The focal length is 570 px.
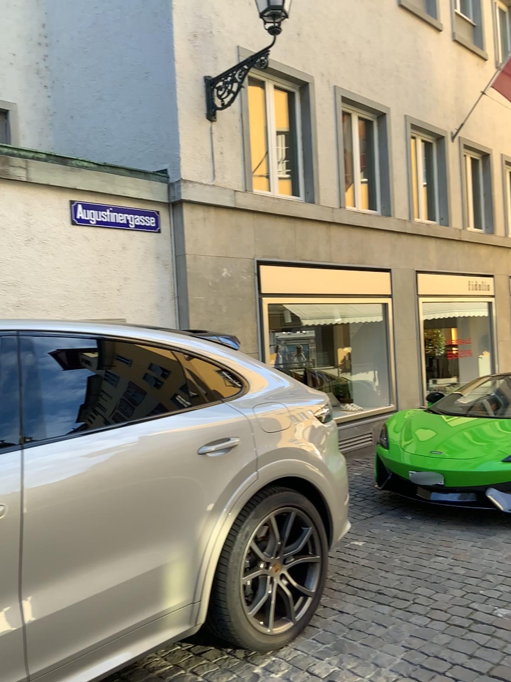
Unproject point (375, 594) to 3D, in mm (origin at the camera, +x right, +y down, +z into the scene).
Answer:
(681, 1466, 3201)

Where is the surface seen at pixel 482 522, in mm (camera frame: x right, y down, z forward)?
(1786, 1480, 4465)

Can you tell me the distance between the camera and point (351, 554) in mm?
3836

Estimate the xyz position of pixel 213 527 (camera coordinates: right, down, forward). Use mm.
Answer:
(-178, 831, 2438)

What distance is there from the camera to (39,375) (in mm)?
2125

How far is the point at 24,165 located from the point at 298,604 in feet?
12.5

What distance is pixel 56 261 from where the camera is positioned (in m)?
4.73

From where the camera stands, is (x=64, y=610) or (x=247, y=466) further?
(x=247, y=466)

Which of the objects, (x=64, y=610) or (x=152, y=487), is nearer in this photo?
(x=64, y=610)

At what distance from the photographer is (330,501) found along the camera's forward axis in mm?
3027

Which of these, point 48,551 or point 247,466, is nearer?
point 48,551

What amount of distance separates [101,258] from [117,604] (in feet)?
11.3

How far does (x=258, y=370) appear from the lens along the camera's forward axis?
304 cm

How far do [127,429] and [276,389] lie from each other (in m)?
0.97

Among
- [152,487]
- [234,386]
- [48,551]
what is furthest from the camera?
[234,386]

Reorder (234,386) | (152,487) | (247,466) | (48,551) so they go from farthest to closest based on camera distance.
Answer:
1. (234,386)
2. (247,466)
3. (152,487)
4. (48,551)

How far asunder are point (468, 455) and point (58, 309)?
3.53 meters

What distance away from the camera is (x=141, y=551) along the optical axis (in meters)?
2.20

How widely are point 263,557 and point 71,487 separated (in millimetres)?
1139

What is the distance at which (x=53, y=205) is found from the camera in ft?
15.5

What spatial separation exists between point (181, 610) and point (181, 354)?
1121mm

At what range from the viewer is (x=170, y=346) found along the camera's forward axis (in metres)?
2.72

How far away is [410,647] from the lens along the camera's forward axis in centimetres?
262
